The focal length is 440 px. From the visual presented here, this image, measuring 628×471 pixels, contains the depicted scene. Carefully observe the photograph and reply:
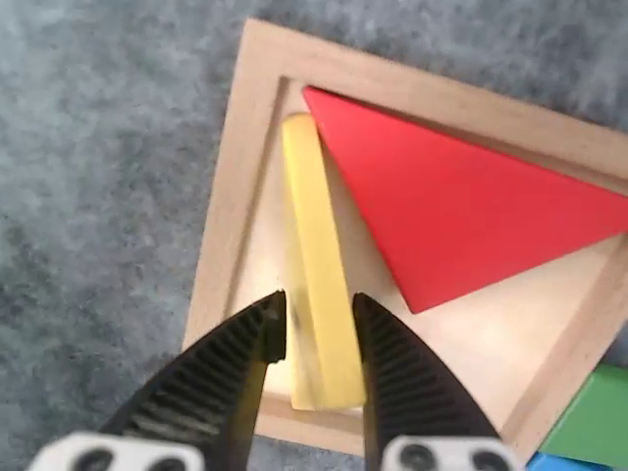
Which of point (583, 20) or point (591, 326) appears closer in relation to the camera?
point (583, 20)

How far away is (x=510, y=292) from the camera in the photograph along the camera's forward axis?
13.7 centimetres

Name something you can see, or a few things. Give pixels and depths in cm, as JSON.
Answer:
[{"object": "square wooden tray", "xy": [221, 191], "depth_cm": 12.5}, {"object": "large red triangle", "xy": [462, 216], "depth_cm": 12.1}]

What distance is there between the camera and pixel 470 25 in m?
0.110

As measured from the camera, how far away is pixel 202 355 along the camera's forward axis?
0.097m

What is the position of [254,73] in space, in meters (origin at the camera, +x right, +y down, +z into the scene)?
(-0.013, -0.039, 0.111)

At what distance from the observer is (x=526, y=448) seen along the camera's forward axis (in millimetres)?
160

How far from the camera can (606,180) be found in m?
0.119

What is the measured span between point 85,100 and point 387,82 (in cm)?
8.1

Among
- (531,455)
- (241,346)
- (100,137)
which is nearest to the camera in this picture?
(241,346)

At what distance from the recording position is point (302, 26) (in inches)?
4.41

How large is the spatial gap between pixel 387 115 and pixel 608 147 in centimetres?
5.6

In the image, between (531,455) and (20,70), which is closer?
(20,70)

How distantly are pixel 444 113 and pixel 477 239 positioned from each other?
36 millimetres

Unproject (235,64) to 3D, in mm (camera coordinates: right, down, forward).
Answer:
(-19, -43, 116)

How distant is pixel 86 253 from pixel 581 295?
152 millimetres

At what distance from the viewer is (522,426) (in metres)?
0.158

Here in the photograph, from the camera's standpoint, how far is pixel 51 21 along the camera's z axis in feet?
0.377
